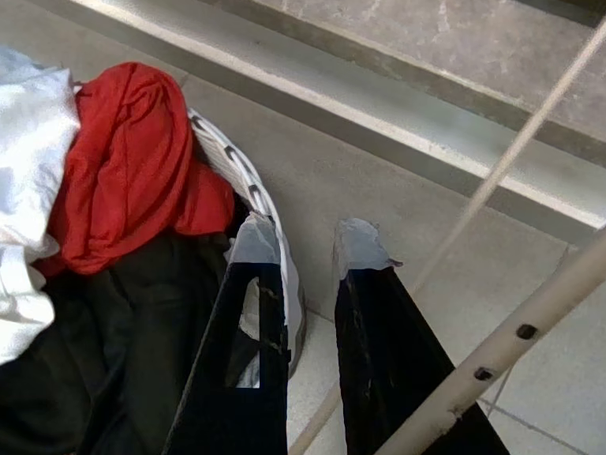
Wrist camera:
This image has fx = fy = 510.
estimated 3D distance, the surface at x=308, y=24 to the surface at x=560, y=339	49.8 cm
range the surface at x=374, y=163 to the surface at x=132, y=88	43.0 cm
distant one of the surface at x=118, y=87, the surface at x=570, y=449	the surface at x=570, y=449
deeper of the surface at x=132, y=88 and the surface at x=374, y=163	the surface at x=374, y=163
the surface at x=308, y=24 z distance from camera	48.7 cm
the surface at x=321, y=165 observed depth	74.5 cm
